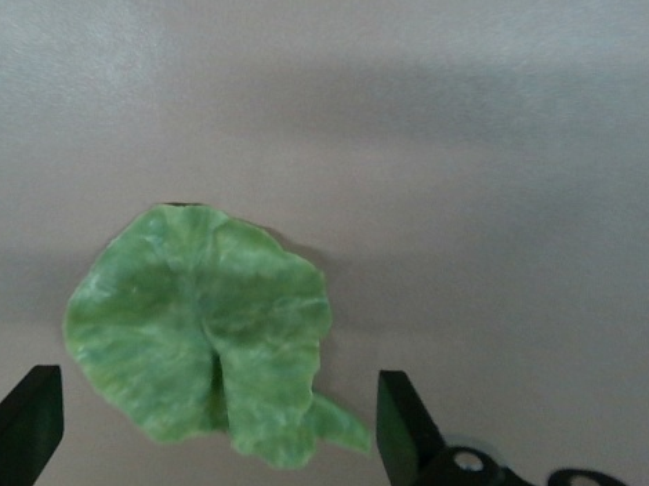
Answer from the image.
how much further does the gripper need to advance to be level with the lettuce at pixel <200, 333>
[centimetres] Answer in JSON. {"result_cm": 7.4}
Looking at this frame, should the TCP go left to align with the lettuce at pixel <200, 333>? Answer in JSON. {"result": true}
